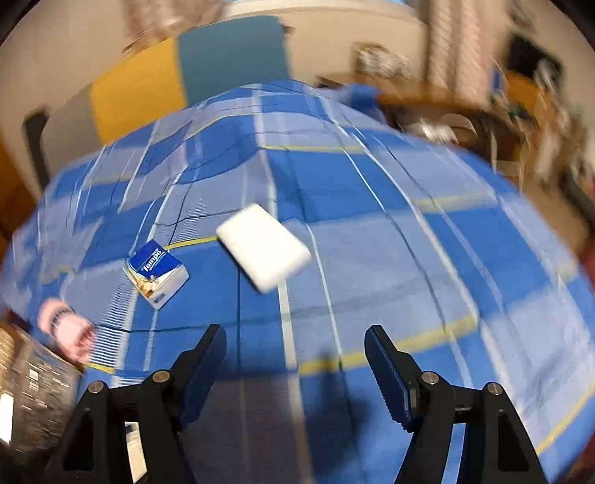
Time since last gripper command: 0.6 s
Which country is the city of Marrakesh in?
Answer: Morocco
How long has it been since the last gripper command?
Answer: It has been 0.6 s since the last gripper command.
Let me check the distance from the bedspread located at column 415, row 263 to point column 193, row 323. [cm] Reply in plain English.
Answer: Taking depth into account, the bedspread located at column 415, row 263 and point column 193, row 323 are 22.0 cm apart.
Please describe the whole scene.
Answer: A bed-like surface covered in a blue checked cloth fills most of the view, with a plain white block, a small blue and white box and a pinkish roll-shaped item on it. Two black gripper fingers reach in from the bottom edge. Behind the cloth is a blurry room with a yellow and blue-grey panel, curtains and a cluttered wooden table.
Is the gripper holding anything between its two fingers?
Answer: No, there is nothing held between the gripper's fingers.
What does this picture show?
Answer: It shows a dark two-fingered gripper over a blue plaid cloth with a few small objects on it.
